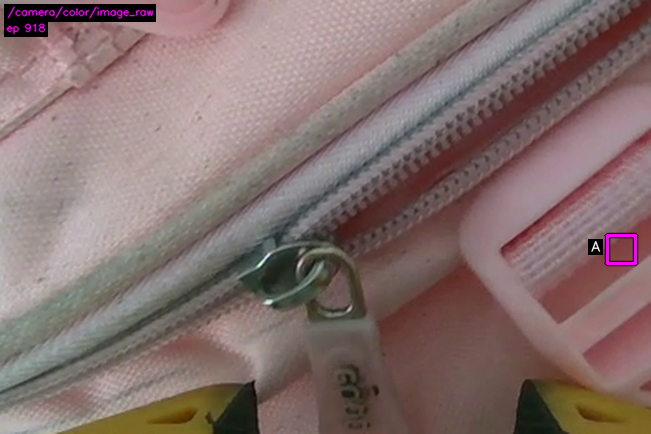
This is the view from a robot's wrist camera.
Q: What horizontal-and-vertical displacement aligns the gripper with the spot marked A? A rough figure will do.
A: 30 mm to the right; 27 mm up
